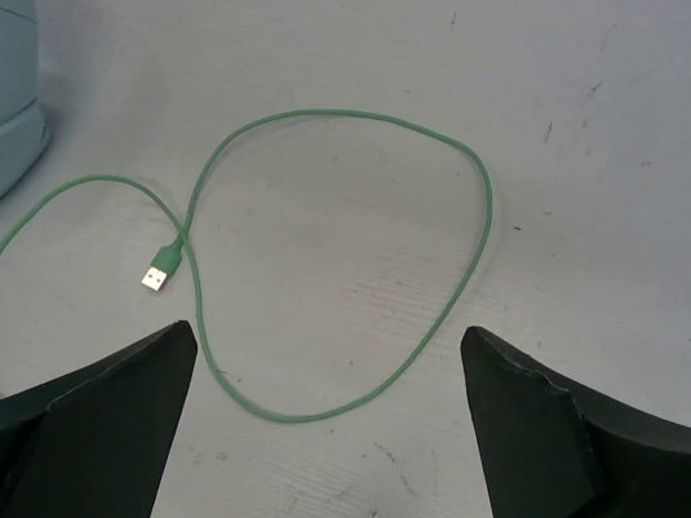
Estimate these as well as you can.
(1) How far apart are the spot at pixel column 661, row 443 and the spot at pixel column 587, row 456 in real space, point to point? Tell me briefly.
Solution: Somewhere around 1.2 centimeters.
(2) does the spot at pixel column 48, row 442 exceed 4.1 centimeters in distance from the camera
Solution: Yep.
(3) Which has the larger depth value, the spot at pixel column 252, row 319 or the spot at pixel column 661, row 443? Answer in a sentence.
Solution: My answer is the spot at pixel column 252, row 319.
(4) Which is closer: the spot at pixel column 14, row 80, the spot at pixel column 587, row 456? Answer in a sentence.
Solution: That would be the spot at pixel column 587, row 456.
